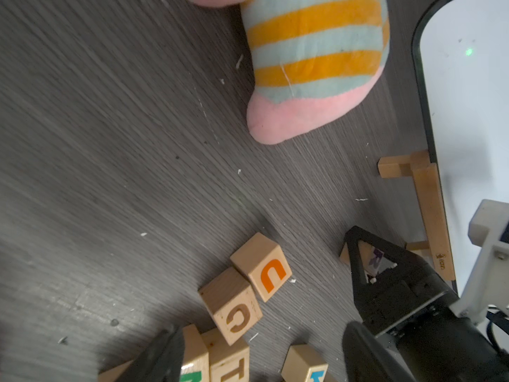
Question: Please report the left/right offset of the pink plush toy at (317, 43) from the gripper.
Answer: 2.6 cm right

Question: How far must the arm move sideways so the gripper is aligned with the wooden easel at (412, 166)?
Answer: 15.0 cm right

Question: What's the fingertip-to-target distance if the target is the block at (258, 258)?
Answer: 6.8 cm

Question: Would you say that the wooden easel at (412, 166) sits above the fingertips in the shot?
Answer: yes

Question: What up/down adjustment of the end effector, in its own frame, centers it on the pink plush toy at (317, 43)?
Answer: 10.0 cm up

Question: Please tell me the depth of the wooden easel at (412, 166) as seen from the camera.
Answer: 22.8 cm

